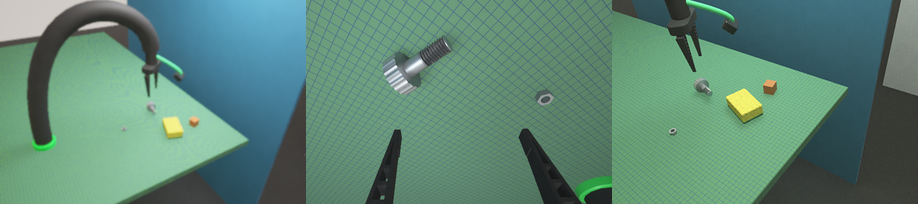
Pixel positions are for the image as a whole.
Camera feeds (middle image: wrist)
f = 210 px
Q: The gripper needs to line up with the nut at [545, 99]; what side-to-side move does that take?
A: 14 cm to the right.
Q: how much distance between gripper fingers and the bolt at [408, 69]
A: Something like 12 cm.
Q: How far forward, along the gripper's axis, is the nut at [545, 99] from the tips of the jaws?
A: Close to 13 cm.
